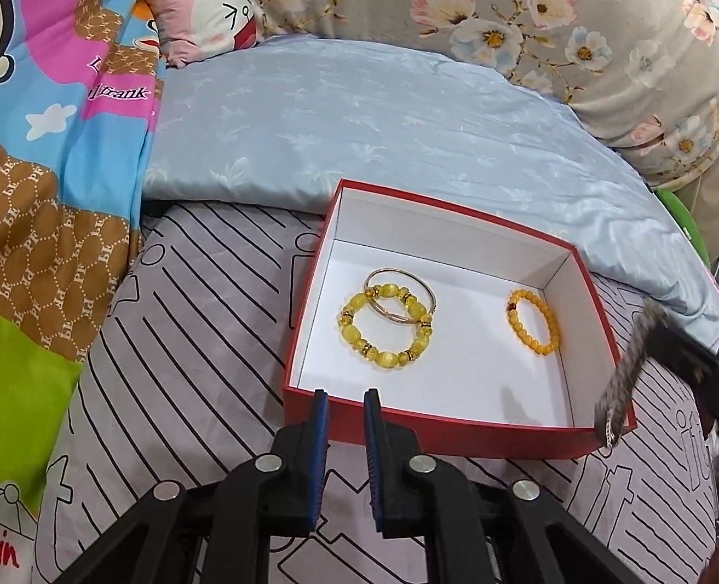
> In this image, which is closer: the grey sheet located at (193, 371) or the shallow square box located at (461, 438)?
the shallow square box
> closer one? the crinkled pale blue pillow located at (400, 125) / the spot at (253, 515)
the spot at (253, 515)
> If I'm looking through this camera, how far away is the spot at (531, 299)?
30.1 centimeters
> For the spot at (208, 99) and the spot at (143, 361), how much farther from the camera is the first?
20.8 centimeters
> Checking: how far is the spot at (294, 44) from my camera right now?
69.2 centimeters
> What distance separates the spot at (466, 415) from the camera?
21.5 centimeters
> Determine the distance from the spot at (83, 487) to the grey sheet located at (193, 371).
11.3 centimeters
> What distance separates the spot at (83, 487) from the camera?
12.6 centimeters
